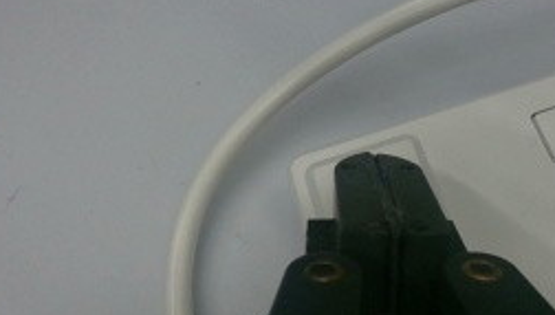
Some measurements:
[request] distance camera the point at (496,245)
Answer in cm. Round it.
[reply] 10 centimeters
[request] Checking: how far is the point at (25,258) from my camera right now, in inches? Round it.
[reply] 6 inches
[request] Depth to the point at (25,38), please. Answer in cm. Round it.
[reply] 19 centimeters
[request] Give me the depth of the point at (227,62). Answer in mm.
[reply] 165 millimeters
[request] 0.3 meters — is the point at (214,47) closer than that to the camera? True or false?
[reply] true
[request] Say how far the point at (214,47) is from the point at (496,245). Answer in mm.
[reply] 112 millimeters
